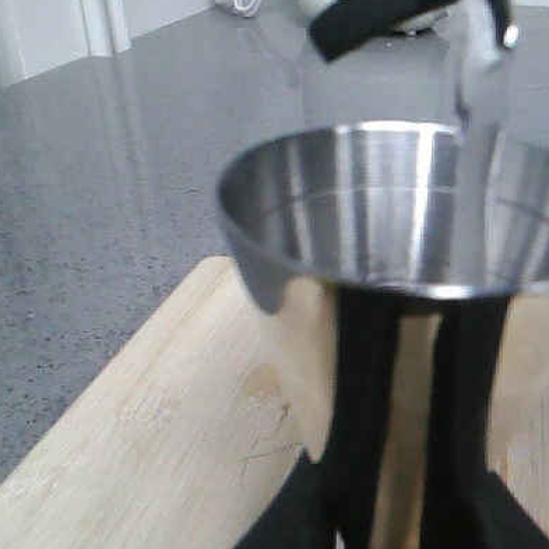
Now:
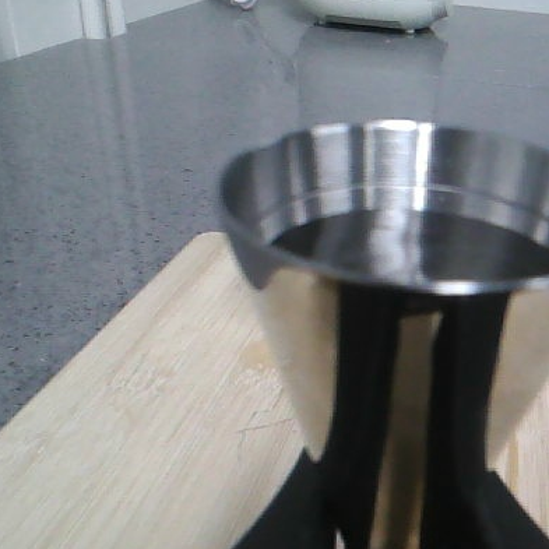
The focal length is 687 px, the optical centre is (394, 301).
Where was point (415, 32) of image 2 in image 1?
[416, 34]
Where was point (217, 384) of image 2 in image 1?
[220, 413]
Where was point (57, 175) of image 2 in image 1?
[67, 201]
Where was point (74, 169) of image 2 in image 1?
[83, 194]
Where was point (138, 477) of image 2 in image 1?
[147, 508]
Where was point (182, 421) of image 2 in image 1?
[187, 451]
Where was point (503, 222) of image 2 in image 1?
moved
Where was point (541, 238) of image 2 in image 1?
moved
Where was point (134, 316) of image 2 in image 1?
[141, 346]
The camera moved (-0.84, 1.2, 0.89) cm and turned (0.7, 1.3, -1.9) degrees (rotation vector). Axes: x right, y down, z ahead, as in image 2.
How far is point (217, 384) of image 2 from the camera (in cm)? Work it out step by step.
Match in image 1: (220, 413)
Lens distortion: small
Without the rotation = (220, 413) rotated by (-0.7, -1.3, 1.9) degrees = (199, 416)
Parallax in y = 416 - 384 = 32 px
Pixels from centre = 416 - 301 = 115 px
Depth = (focal length × move down - pixels from centre × move ahead) / parallax = (687 × 1.2 - 115 × 0.89) / 32 = (824.4 - 102.35) / 32 = 722.05 / 32 = 22.6 cm
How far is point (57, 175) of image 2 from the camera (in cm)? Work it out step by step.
Match in image 1: (67, 201)
Lens distortion: small
Without the rotation = (67, 201) rotated by (-0.7, -1.3, 1.9) degrees = (52, 197)
Parallax in y = 197 - 175 = 22 px
Pixels from centre = 197 - 301 = -104 px
Depth = (focal length × move down - pixels from centre × move ahead) / parallax = (687 × 1.2 - (-104) × 0.89) / 22 = (824.4 - (-92.56)) / 22 = 916.96 / 22 = 41.7 cm
